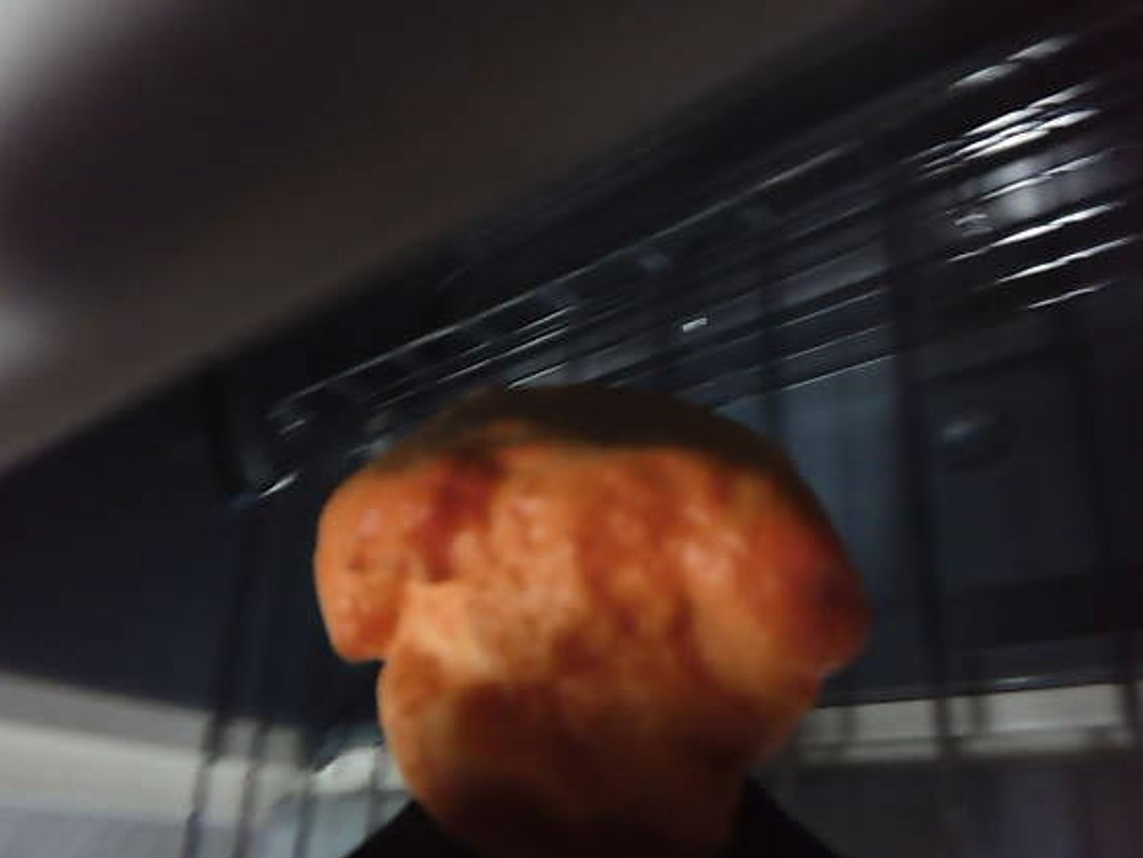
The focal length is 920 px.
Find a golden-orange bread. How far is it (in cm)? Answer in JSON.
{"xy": [602, 590], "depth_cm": 7.1}
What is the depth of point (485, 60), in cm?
9.5
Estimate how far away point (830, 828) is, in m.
0.180
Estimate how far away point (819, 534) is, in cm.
7.7
